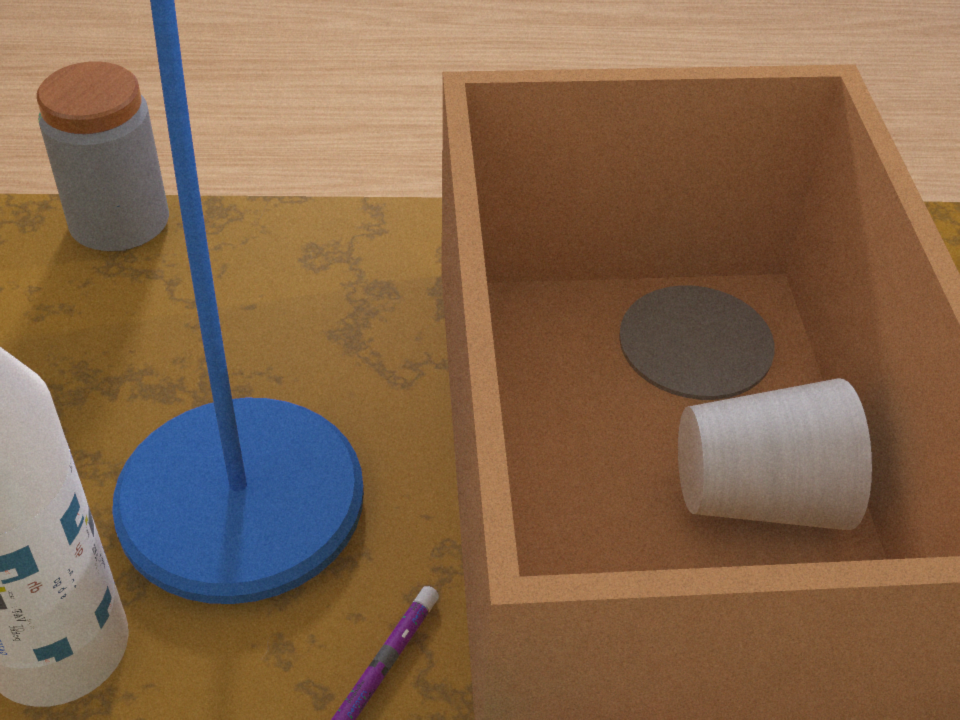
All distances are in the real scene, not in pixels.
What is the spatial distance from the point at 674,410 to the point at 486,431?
264 millimetres

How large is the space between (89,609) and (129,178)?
34.1 centimetres

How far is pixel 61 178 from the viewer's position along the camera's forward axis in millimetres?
843

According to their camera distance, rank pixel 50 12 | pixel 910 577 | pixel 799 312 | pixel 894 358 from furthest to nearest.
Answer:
pixel 50 12 > pixel 799 312 > pixel 894 358 > pixel 910 577

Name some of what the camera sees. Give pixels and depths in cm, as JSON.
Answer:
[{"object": "coaster", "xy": [696, 342], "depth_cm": 83.2}, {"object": "cup", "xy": [779, 456], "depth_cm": 67.7}]

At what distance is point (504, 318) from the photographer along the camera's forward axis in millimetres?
849

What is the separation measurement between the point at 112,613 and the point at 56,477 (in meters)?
0.12

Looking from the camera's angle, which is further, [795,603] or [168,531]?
[168,531]

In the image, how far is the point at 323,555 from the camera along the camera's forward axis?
2.288 ft

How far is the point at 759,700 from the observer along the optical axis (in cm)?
57.6

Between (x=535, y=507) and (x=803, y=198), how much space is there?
28.9cm

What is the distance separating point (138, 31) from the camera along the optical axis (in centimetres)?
218.4

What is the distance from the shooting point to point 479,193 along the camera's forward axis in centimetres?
81.3

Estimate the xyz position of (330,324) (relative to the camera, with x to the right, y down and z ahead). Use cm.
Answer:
(-10.2, -2.4, 84.4)

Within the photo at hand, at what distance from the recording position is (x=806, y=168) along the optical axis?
0.82 m

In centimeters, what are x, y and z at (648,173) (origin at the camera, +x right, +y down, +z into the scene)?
(11.1, -12.3, 81.1)

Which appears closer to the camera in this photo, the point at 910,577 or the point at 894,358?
the point at 910,577

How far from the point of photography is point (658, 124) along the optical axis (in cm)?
78.3
